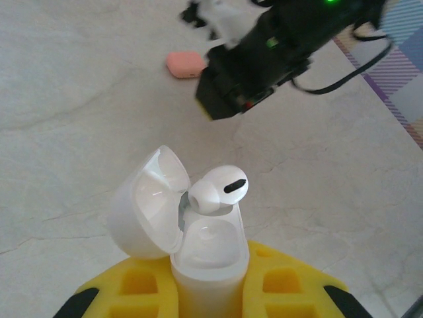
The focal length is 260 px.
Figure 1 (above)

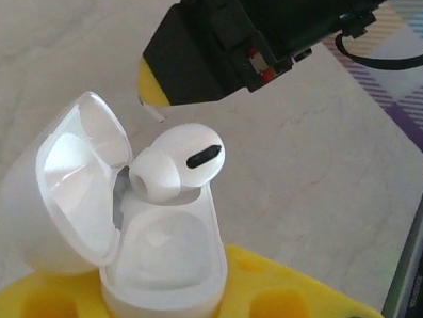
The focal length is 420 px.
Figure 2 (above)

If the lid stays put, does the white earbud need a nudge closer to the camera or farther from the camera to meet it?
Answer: closer
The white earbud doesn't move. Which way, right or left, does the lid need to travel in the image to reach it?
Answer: right
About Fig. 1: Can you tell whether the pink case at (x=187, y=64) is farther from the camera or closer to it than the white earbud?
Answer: farther
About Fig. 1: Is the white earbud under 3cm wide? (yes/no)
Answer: yes
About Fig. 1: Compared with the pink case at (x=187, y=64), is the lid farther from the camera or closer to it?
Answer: closer
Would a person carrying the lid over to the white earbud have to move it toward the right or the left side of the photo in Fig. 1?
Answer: right
